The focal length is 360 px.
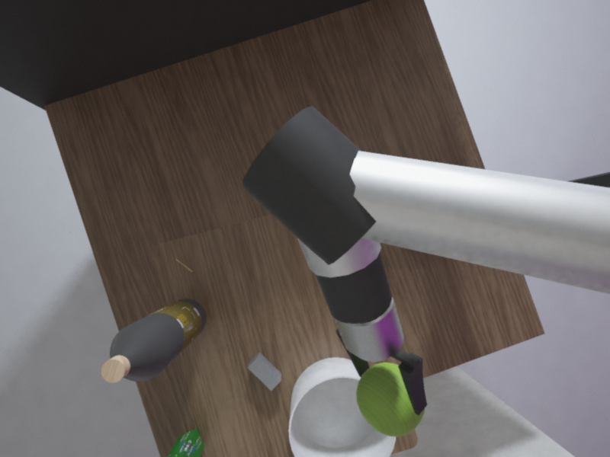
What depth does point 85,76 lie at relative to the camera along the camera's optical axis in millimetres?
732

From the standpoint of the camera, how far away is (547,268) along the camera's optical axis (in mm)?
235

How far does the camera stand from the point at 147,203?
78.1 cm

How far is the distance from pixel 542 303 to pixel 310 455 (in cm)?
130.9

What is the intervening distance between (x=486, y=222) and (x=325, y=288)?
14.9cm

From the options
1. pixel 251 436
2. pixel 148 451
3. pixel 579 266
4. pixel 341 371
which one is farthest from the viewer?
pixel 148 451

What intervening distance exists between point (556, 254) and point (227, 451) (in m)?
0.780

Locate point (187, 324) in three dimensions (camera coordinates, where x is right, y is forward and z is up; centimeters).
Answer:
(-21.4, 64.8, -17.3)

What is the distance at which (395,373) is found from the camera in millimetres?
396

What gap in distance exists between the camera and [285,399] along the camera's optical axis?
2.536 feet

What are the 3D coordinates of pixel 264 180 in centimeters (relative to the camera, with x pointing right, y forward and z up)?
(-3.1, 27.4, 3.7)

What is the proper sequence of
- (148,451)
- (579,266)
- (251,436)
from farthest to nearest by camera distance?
1. (148,451)
2. (251,436)
3. (579,266)

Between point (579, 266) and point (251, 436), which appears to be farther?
point (251, 436)

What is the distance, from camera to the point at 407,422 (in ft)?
1.233

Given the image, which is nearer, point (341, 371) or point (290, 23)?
point (341, 371)

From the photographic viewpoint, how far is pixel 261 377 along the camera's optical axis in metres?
0.733

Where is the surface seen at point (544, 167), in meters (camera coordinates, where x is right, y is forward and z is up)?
(1.041, 1.556, 0.264)

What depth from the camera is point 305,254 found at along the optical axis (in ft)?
1.057

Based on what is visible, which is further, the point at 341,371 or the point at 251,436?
the point at 251,436

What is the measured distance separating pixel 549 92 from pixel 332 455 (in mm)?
1692

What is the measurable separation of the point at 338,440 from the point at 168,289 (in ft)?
1.605

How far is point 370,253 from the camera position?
12.07 inches

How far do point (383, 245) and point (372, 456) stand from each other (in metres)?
0.422
